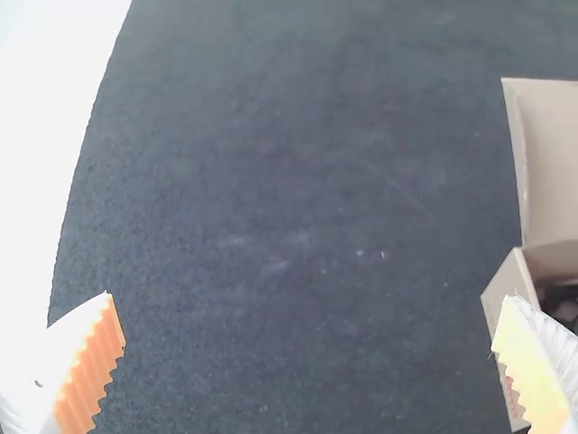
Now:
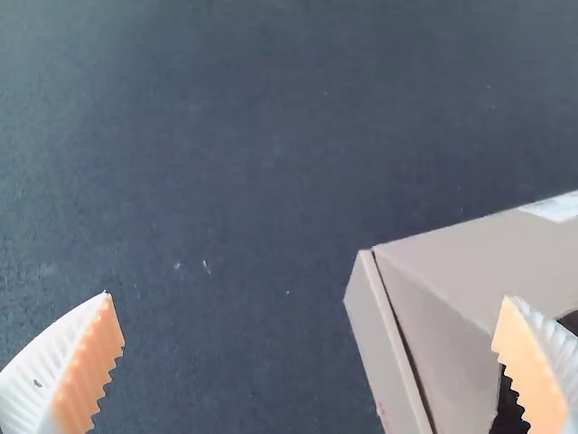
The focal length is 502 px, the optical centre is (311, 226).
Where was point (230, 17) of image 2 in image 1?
[400, 65]
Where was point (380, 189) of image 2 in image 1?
[514, 220]
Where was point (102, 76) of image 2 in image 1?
[289, 91]
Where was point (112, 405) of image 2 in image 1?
[286, 358]
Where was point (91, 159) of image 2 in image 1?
[283, 158]
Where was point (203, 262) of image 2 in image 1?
[381, 253]
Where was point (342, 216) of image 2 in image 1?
[487, 235]
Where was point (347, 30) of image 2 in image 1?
[492, 93]
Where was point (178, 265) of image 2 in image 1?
[360, 252]
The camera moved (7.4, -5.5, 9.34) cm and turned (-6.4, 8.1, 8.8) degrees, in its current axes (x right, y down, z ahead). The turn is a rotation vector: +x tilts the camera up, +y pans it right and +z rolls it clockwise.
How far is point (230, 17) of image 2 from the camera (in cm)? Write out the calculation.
In image 1: (400, 65)
Lens distortion: too large to triangulate
Depth by eye ≈ 45.7 cm
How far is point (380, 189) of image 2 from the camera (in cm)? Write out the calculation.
In image 1: (514, 220)
Lens distortion: too large to triangulate
Depth by eye ≈ 37.8 cm
